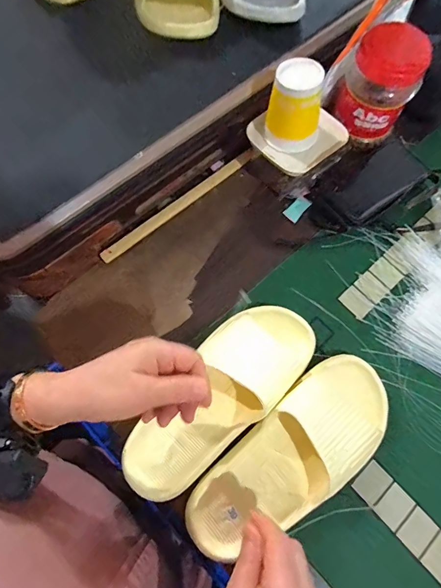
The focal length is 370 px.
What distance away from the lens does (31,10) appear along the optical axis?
0.46 metres

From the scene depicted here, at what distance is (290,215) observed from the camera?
510 mm

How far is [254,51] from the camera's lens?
1.555ft

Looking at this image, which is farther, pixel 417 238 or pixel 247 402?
pixel 417 238

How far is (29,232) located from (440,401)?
492 mm

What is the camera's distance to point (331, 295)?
0.48 m

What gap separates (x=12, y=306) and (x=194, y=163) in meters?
0.85

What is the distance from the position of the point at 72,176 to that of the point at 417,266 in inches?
17.91

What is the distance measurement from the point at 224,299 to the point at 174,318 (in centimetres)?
6.6

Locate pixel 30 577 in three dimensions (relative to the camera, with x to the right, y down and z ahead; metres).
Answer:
(-0.125, 0.186, 0.244)

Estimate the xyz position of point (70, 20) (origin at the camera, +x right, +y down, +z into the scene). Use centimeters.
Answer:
(-18.4, -33.6, 45.5)

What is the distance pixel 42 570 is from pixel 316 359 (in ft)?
1.05

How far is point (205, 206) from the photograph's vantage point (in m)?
0.52

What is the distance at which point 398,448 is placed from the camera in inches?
16.48

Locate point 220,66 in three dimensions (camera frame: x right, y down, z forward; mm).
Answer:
(0, -282, 460)

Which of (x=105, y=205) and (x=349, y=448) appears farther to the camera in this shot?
(x=105, y=205)

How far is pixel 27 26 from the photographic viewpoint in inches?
18.05

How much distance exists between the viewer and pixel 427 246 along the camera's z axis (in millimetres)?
486

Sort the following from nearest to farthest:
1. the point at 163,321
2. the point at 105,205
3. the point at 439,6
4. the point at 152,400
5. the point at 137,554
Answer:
the point at 152,400
the point at 137,554
the point at 105,205
the point at 163,321
the point at 439,6

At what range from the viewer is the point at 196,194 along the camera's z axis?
520mm

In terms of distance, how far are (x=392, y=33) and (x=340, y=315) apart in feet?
1.13

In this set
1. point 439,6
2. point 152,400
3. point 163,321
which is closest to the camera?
point 152,400

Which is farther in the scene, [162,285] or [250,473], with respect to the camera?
[162,285]
